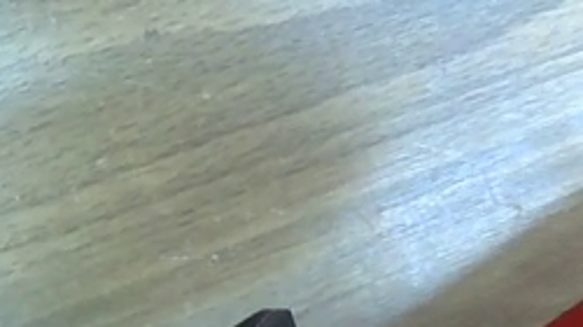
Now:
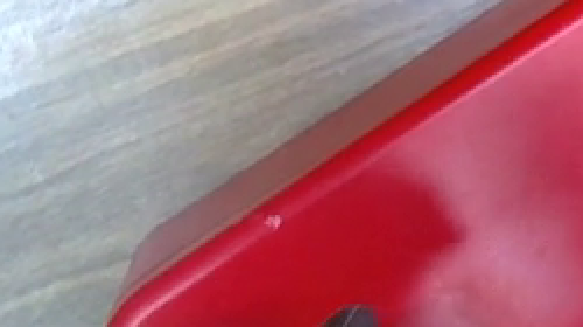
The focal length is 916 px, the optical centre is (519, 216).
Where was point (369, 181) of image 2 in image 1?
out of view
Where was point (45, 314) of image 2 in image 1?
out of view
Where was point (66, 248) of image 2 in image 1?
out of view
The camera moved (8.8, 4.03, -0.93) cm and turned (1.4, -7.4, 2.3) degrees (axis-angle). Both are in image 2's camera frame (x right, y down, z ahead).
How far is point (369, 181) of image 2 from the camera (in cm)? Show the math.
In image 1: out of view, so can't triangulate
Depth by eye ≈ 17.9 cm
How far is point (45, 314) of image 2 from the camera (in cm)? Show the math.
In image 1: out of view, so can't triangulate
Depth by eye ≈ 22.6 cm
